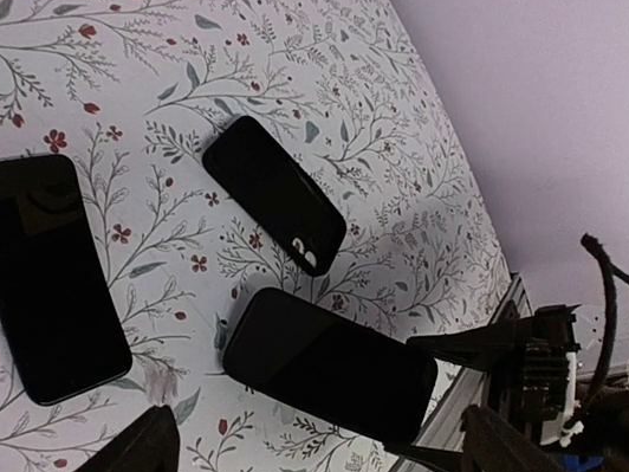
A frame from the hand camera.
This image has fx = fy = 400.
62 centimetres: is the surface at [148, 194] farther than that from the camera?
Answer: No
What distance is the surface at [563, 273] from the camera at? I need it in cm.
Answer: 73 centimetres
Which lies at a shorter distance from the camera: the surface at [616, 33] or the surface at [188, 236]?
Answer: The surface at [188, 236]
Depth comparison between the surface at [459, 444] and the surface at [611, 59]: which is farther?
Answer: The surface at [611, 59]
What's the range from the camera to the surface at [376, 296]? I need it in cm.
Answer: 42 centimetres
